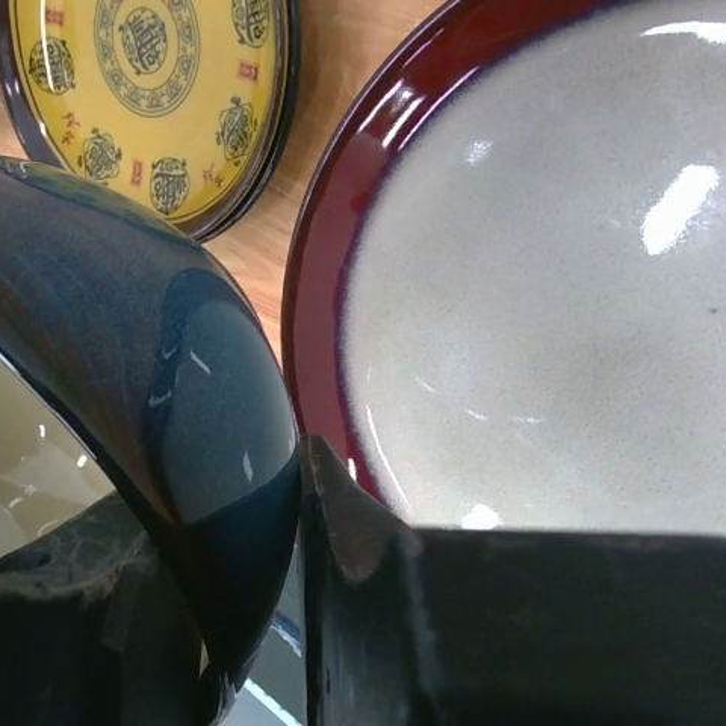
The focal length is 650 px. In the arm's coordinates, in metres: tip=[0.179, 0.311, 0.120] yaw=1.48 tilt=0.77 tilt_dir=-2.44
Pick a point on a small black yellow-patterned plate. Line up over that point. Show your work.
Small black yellow-patterned plate: at (147, 82)
Where the gripper would land: (385, 354)
Offset right in the image ≈ -0.120 m
Offset up in the image ≈ 0.081 m
Image right, in the arm's axes = (cos(yaw), sin(yaw)) = (cos(1.48), sin(1.48)) = (0.091, 0.996)
Image up, in the arm's axes = (-sin(yaw), cos(yaw)) = (-0.996, 0.091)
Move = offset right × image right + offset up × image up = -0.120 × (0.091, 0.996) + 0.081 × (-0.996, 0.091) = (-0.092, -0.112) m
New position = tip + move = (0.179, 0.311) + (-0.092, -0.112) = (0.087, 0.199) m
Distance to move = √((-0.092)² + (-0.112)²) = 0.145 m
Lined up before the move (within 0.02 m)? 0.145 ≥ 0.02, so no
